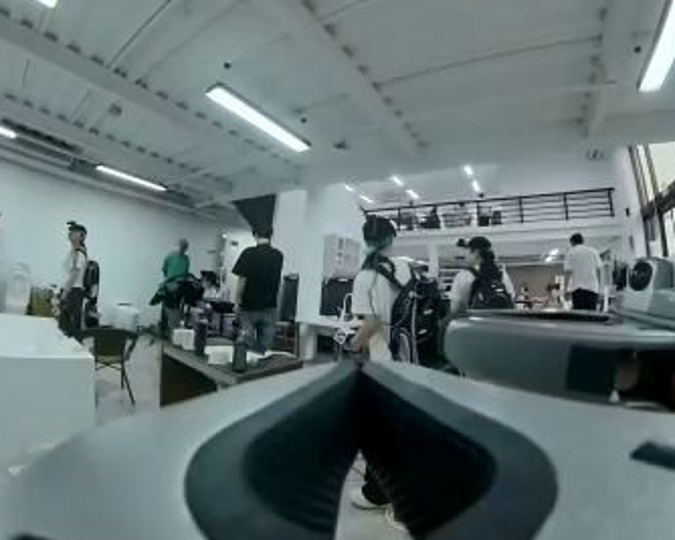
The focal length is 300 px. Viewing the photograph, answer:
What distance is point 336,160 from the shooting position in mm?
3916

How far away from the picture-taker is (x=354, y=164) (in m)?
3.769

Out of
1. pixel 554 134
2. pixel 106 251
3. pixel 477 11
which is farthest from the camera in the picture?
pixel 106 251

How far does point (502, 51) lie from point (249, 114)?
6.800 ft

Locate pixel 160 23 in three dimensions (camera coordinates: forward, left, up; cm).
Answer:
(156.3, 130.2, 168.6)

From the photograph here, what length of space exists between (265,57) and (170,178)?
120.46 inches

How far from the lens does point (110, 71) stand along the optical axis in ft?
6.662

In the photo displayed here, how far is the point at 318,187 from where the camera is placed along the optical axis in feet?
13.662

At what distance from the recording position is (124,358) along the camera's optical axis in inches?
94.65

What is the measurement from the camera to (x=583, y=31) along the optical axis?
1292 millimetres

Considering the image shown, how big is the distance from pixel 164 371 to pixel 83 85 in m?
2.859

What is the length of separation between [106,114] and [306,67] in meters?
2.569

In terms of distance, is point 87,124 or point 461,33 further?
point 87,124

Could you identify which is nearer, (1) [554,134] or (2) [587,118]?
(2) [587,118]

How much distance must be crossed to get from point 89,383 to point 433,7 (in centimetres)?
324.5

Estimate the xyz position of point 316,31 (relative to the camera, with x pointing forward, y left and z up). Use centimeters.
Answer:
(158.7, 15.4, 151.7)

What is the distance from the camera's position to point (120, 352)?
2.347 metres

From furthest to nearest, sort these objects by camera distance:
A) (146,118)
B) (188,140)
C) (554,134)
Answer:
(188,140) → (146,118) → (554,134)

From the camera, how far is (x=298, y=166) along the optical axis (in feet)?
13.865

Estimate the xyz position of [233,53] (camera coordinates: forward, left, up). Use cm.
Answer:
(192.6, 83.4, 163.5)

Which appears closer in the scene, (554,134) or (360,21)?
(360,21)

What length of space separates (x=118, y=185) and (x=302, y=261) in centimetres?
314.0

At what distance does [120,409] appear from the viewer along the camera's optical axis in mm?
2195
